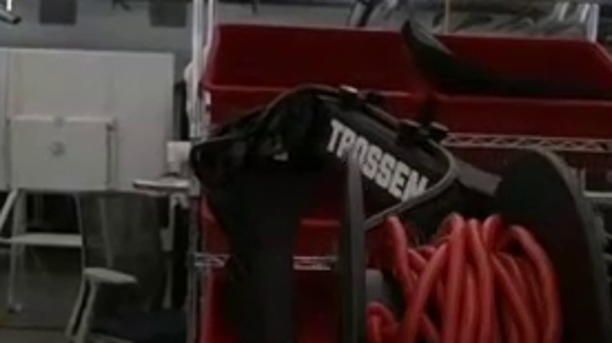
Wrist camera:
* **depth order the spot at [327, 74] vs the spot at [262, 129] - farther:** The spot at [327, 74]
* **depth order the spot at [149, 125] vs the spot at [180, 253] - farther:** The spot at [149, 125]
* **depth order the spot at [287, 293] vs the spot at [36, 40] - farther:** The spot at [36, 40]
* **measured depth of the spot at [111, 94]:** 471 cm
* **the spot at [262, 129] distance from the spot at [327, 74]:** 150 cm
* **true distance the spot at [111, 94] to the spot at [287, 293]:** 440 cm
